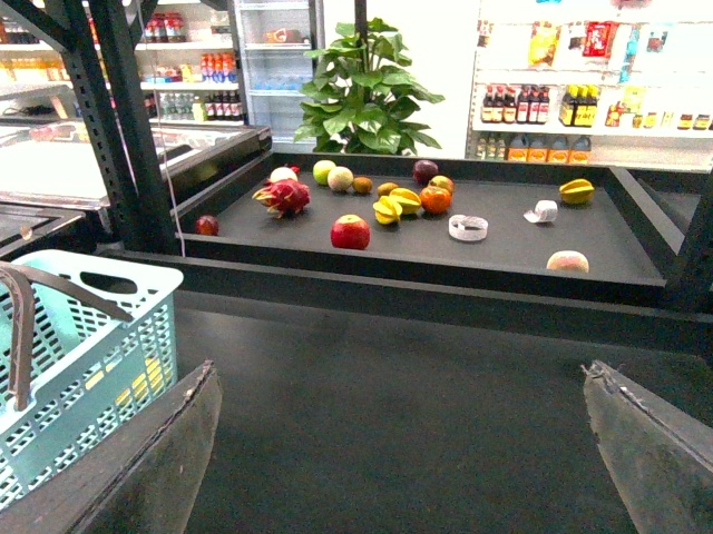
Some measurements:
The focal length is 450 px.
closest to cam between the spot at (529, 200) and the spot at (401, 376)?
That would be the spot at (401, 376).

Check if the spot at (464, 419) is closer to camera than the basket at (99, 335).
nope

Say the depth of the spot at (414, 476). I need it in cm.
It's about 55.7 centimetres away.

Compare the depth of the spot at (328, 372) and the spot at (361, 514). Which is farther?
It's the spot at (328, 372).

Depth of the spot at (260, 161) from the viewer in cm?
Looks like 152.0 centimetres.

